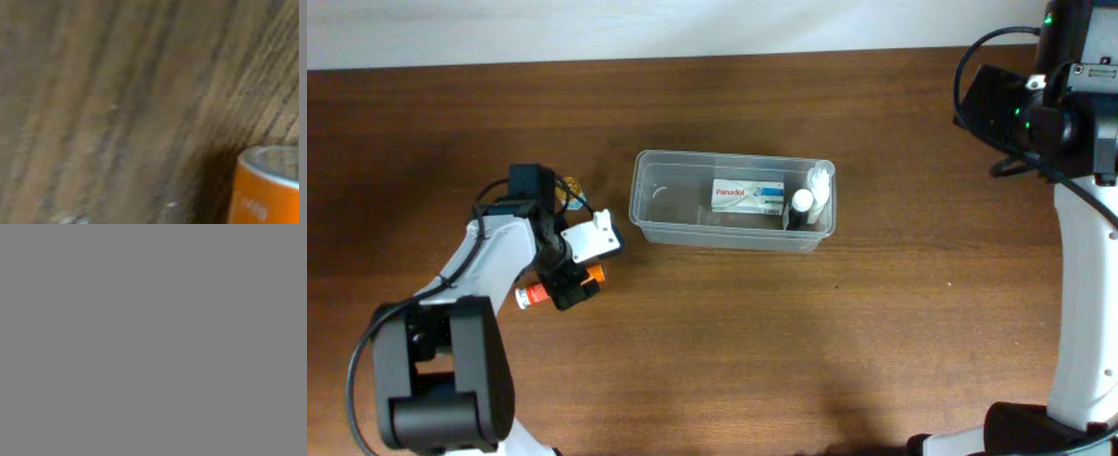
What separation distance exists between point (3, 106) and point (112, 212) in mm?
30

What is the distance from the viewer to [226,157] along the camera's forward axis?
3.89 inches

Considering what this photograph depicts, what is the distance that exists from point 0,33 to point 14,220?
0.04 meters

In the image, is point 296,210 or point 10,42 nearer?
point 296,210

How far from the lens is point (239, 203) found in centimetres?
8.1

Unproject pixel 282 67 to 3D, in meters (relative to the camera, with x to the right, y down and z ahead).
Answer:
(0.025, -0.008, 0.094)

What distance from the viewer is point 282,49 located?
93mm

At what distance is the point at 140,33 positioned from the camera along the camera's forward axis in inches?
3.83

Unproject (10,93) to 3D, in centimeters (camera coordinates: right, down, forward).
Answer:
(-2.7, -0.3, 10.4)

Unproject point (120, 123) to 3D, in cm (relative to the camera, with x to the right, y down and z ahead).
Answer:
(-0.5, 0.2, 10.1)

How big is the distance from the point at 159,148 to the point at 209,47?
0.02 m

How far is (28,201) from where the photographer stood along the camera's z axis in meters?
0.11

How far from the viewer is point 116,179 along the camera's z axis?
10.4 cm

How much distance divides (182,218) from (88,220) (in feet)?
0.07

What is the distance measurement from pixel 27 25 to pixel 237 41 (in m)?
0.04

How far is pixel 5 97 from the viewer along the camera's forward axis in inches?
4.10

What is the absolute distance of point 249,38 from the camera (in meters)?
0.09

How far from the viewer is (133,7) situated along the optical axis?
97mm

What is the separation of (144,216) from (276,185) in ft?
0.12
